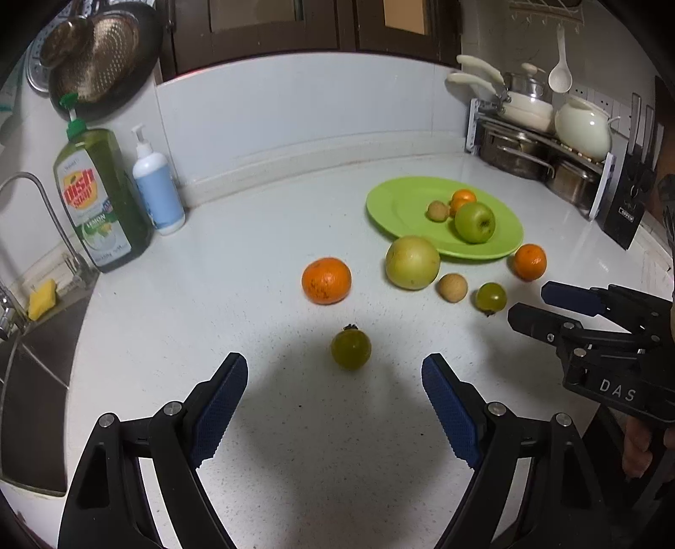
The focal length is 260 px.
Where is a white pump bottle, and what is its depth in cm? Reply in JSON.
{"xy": [158, 186], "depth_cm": 29.6}
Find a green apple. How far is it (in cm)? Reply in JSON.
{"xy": [475, 222], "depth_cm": 25.0}
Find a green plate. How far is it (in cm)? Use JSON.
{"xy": [397, 207], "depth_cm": 33.9}
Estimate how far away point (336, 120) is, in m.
0.44
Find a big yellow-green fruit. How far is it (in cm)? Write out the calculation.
Position in the image: (412, 262)
Edges: (407, 289), (417, 236)
Apparent size = sqrt((417 - 407)^2 + (289 - 236)^2) = 54 px
Real size: about 4.7 cm
Depth = focal length * real size / apparent size = 260 * 4.7 / 54 = 22.6 cm
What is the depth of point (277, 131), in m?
0.41
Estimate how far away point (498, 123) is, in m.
0.45
